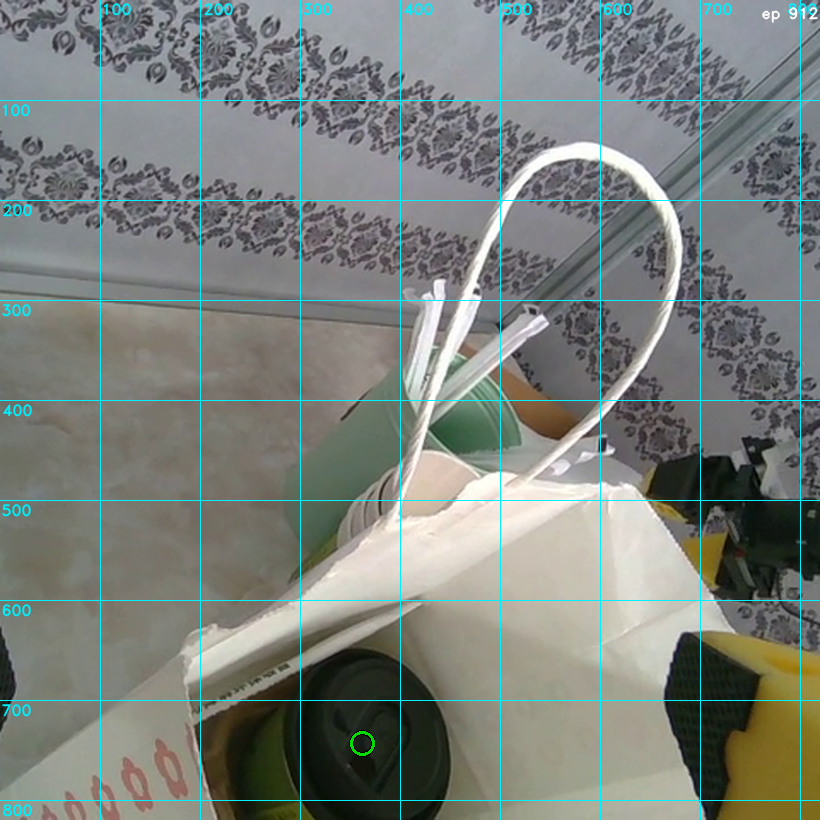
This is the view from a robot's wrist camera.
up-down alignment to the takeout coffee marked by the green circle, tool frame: 20.2 cm down.
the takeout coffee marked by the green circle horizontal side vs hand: Right.
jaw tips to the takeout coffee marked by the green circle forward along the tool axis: 14.3 cm.
